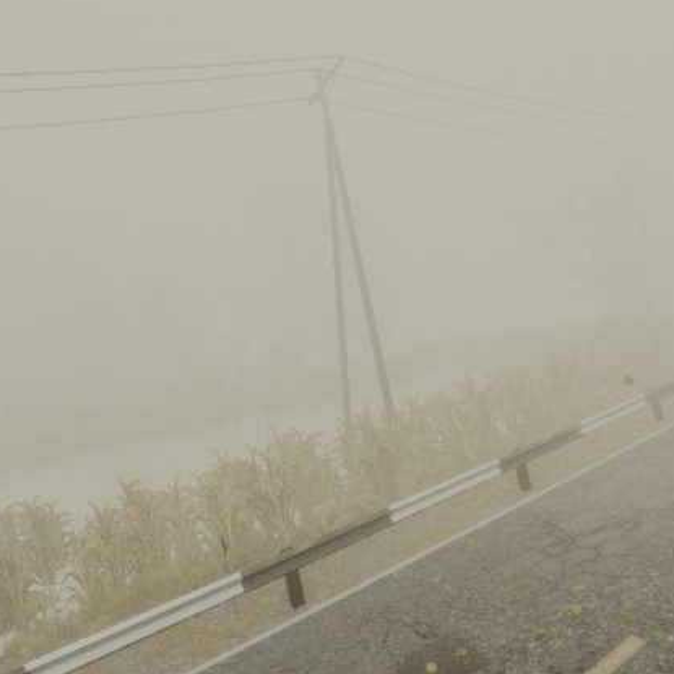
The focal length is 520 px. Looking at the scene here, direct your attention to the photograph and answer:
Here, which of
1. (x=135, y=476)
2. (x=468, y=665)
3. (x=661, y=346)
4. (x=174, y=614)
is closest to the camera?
(x=468, y=665)

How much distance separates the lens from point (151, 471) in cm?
2277

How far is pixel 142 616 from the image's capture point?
6854 mm

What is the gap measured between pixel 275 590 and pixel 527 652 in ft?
14.8

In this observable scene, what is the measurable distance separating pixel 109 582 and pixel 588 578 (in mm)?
7699

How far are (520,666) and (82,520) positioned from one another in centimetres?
1608

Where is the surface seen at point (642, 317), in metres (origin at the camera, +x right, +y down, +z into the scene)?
(14.70, -0.91, 23.88)

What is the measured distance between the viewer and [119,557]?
31.3 feet

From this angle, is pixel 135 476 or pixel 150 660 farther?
pixel 135 476

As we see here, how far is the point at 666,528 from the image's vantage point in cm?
712

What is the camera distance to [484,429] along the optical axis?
1469 cm

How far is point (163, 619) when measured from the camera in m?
6.99

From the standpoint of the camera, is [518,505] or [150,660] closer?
[150,660]

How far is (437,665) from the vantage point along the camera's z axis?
5.58 meters

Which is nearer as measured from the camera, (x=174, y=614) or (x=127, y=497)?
(x=174, y=614)

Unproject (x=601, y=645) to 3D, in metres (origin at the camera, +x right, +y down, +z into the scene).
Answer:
(2.70, 3.12, 5.22)

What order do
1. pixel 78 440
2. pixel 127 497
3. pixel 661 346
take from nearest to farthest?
1. pixel 127 497
2. pixel 661 346
3. pixel 78 440

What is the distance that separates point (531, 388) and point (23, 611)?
43.7 feet

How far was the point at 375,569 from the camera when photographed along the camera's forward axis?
855 cm

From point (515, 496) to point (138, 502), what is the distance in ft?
23.9
